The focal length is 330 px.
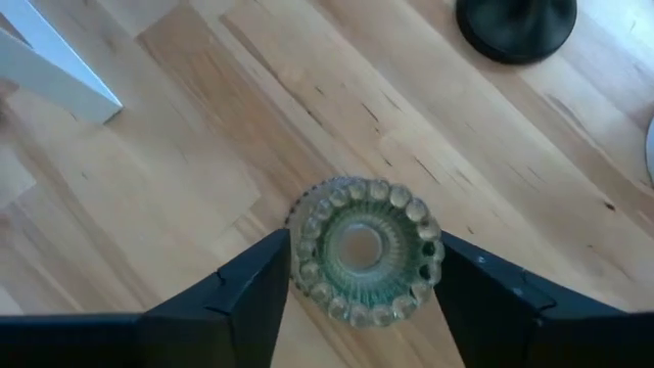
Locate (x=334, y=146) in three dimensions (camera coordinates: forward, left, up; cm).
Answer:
(18.2, -0.1, 2.0)

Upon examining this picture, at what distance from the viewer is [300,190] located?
17.8 centimetres

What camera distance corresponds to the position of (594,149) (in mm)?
185

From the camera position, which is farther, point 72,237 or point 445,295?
point 72,237

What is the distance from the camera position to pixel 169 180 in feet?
0.58

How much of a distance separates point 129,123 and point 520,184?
218mm

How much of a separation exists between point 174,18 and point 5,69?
94 millimetres

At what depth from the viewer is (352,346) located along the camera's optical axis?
16.7 centimetres

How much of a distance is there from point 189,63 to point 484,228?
0.19m

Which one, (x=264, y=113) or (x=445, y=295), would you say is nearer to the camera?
(x=445, y=295)

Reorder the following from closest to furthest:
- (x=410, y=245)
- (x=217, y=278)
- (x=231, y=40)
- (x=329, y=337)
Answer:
(x=217, y=278) < (x=410, y=245) < (x=329, y=337) < (x=231, y=40)

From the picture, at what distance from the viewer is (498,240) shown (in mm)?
176

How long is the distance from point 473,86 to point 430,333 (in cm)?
13.7

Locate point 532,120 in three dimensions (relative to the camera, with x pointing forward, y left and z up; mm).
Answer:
(187, -113, 36)

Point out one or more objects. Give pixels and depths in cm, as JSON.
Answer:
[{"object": "candle stick holder", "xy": [365, 251], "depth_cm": 9.4}]

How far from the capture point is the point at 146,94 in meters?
0.18

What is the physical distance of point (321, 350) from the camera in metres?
0.17

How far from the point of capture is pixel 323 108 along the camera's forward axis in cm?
18.5
